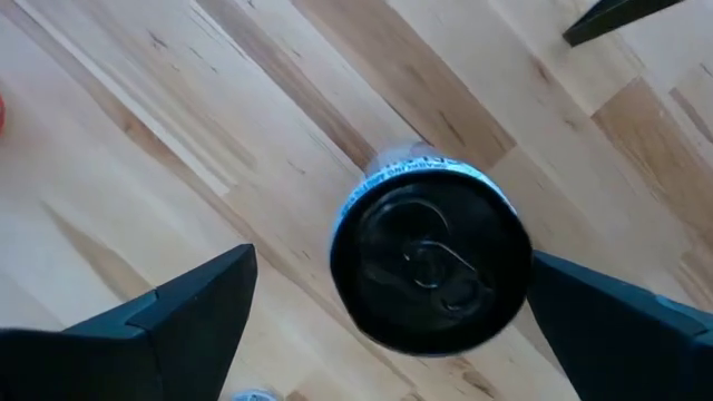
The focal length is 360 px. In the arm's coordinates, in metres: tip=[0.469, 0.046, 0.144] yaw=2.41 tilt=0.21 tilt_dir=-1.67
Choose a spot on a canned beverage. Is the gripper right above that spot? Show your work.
Canned beverage: pixel (431, 255)
Going straight down, the gripper lands at: (398, 261)
Error right in the picture ~ 0.009 m
Error up in the picture ~ 0.004 m
Picture right, in the arm's axes = (cos(yaw), sin(yaw)) = (cos(2.41), sin(2.41)) = (-0.744, 0.668)
Picture up, in the arm's axes = (-sin(yaw), cos(yaw)) = (-0.668, -0.744)
Move = error right * picture right + error up * picture up = 0.009 * (-0.744, 0.668) + 0.004 * (-0.668, -0.744) = (-0.009, 0.003) m
Target = tip + move = (0.469, 0.046) + (-0.009, 0.003) = (0.460, 0.049) m
Distance to move = sqrt((-0.009)**2 + 0.003**2) = 0.009 m
Lined up (within 0.02 m)? 0.009 < 0.02, so yes
